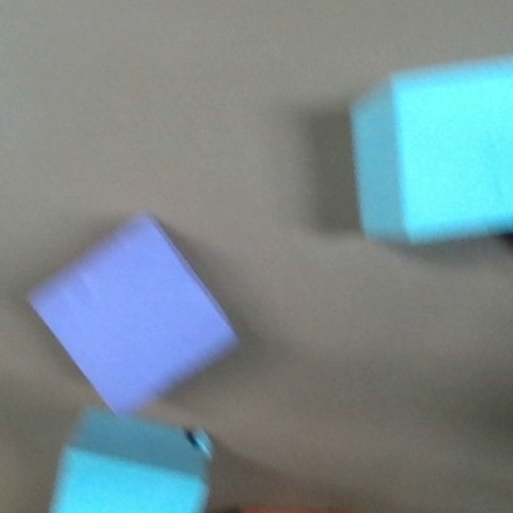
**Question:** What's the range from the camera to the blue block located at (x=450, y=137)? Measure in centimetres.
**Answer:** Roughly 23.3 centimetres from the viewpoint.

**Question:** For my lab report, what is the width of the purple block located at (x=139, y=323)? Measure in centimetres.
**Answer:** 6.0 centimetres wide.

